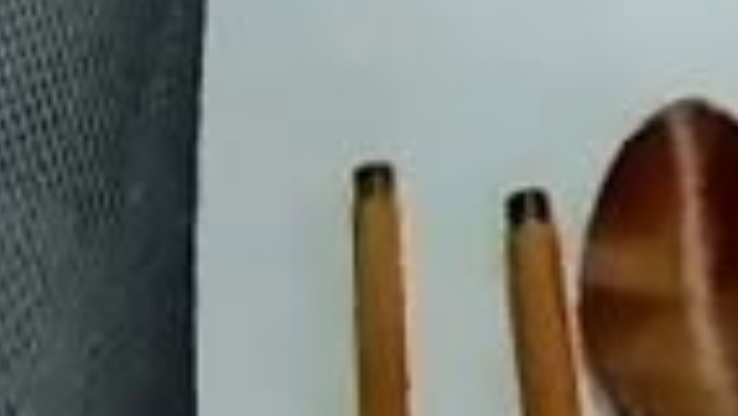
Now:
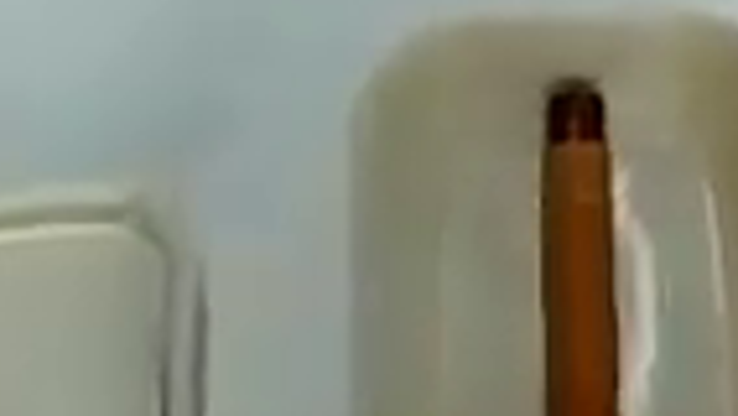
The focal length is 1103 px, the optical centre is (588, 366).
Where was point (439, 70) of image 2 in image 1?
out of view
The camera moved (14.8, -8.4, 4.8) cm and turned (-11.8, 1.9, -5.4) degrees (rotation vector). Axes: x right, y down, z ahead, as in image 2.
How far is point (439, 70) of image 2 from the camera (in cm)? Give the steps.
In image 1: out of view, so can't triangulate
Depth ≈ 15.2 cm
